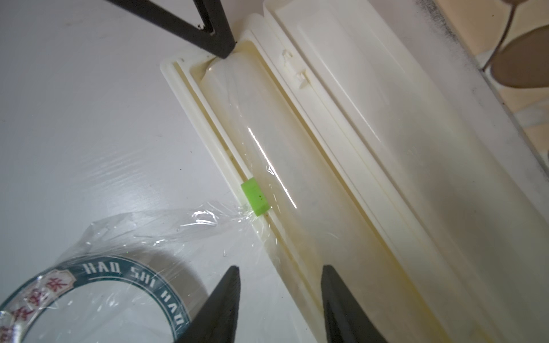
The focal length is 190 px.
Tell me the horizontal and vertical moves to align the end effector with the plastic wrap at pixel (126, 287). Report lengths in centimetres. left 13.9 centimetres; down 8.2 centimetres
Distance from the jaw tips to the plastic wrap at pixel (126, 287) along the approach axis? Report lengths in centimetres. roughly 4.9 centimetres
